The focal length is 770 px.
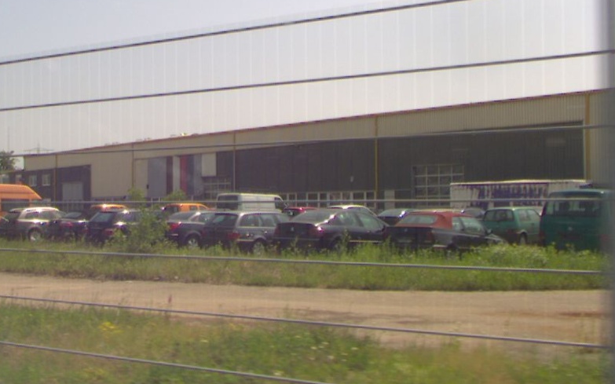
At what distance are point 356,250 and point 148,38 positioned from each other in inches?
694

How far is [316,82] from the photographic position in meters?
2.69

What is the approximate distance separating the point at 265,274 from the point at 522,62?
15.6m

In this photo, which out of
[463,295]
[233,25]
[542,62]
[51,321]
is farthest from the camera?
[463,295]

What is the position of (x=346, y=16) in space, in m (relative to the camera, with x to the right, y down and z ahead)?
(0.12, -0.55, 2.60)

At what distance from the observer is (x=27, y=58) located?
3145mm

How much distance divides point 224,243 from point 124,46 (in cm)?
1880

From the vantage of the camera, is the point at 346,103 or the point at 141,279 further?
the point at 141,279

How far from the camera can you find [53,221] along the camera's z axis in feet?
91.6

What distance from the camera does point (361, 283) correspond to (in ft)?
54.7

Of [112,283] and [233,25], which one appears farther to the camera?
[112,283]

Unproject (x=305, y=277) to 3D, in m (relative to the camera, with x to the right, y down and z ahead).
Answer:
(-0.09, 1.79, 17.12)

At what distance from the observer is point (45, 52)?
3.09m

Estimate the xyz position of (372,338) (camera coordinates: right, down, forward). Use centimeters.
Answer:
(73, 168, 964)

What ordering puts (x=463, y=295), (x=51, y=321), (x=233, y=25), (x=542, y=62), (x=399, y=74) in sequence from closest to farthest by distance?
(x=542, y=62)
(x=399, y=74)
(x=233, y=25)
(x=51, y=321)
(x=463, y=295)

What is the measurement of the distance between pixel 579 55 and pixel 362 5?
645 mm

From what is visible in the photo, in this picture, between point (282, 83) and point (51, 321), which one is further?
point (51, 321)

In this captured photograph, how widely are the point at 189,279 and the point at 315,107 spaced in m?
15.4

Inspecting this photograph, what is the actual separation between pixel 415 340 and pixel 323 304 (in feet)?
12.4

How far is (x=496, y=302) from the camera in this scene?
1508 centimetres

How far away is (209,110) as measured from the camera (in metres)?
2.77

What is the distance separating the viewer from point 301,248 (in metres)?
20.2

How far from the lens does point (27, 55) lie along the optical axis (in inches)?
122
